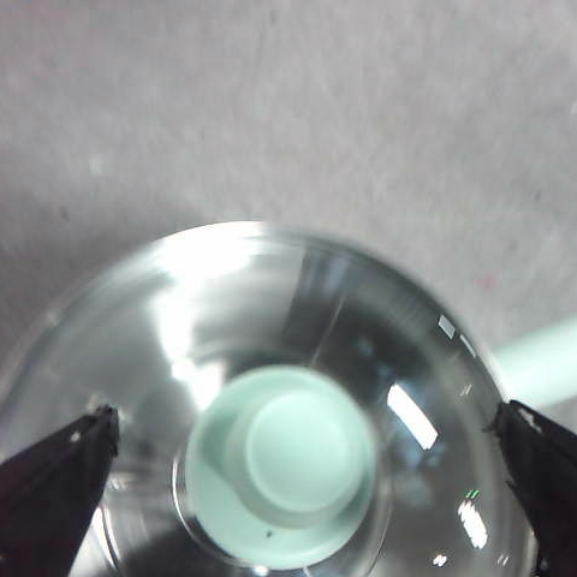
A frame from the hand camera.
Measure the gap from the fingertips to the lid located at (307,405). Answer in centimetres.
0.5 cm
